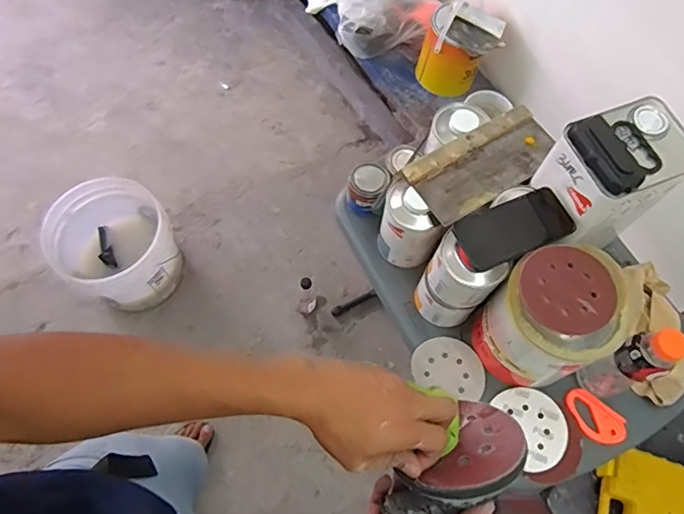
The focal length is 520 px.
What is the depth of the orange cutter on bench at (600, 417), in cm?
81.6
